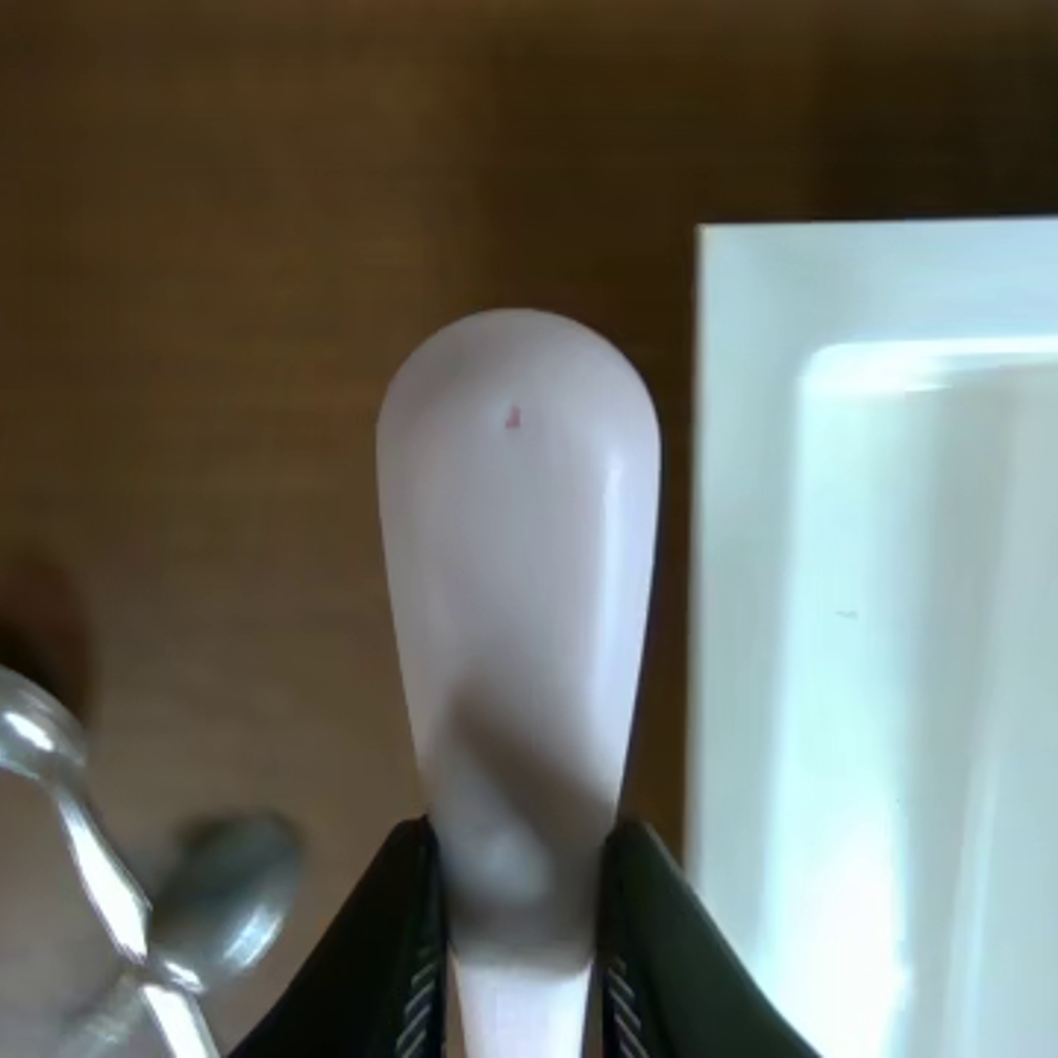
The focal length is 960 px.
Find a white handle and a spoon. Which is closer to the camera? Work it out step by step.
White handle: at (518, 427), depth ≈ 7.4 cm
Spoon: at (224, 897), depth ≈ 23.4 cm
Comparison: 7.4 < 23.4
Closer: white handle
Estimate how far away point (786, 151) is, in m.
0.20
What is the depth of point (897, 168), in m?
0.20
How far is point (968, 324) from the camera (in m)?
0.16
